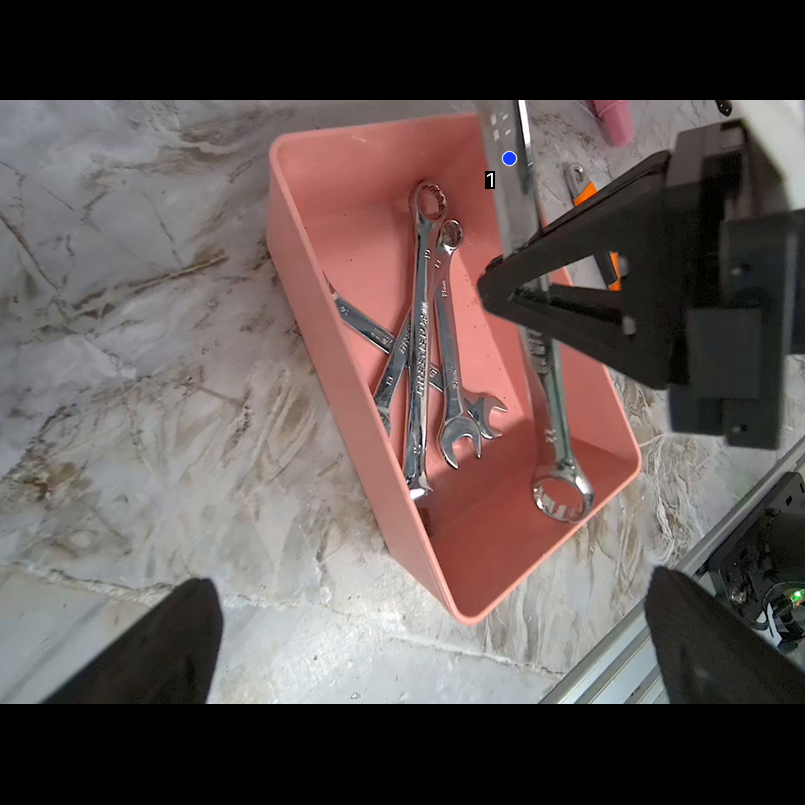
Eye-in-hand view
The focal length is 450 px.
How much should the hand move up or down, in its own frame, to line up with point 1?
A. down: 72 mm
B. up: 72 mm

B

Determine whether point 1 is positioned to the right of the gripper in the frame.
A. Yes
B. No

A

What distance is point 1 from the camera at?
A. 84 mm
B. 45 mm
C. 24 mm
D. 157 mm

D

